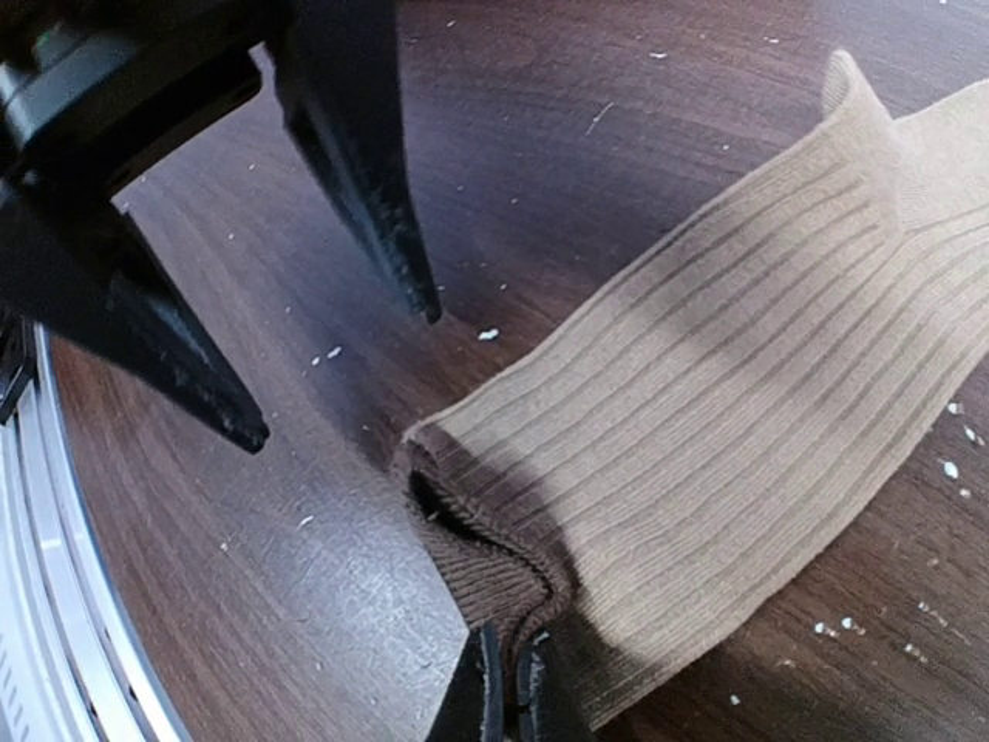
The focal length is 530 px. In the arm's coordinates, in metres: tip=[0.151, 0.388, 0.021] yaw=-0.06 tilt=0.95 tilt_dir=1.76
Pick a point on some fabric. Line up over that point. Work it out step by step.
Fabric: at (634, 486)
Where the gripper would land: (528, 646)
Error right in the image ≈ 0.026 m
Error up in the image ≈ 0.033 m
Image right, in the arm's axes = (cos(yaw), sin(yaw)) = (cos(-0.06), sin(-0.06)) = (0.998, -0.060)
Image up, in the arm's axes = (-sin(yaw), cos(yaw)) = (0.060, 0.998)
Move = error right * image right + error up * image up = 0.026 * (0.998, -0.060) + 0.033 * (0.060, 0.998) = (0.028, 0.031) m
Target = tip + move = (0.151, 0.388) + (0.028, 0.031) = (0.179, 0.419) m
Length of the move = sqrt(0.028^2 + 0.031^2) = 0.042 m
Lined up already (within 0.02 m)? 0.042 >= 0.02, so no
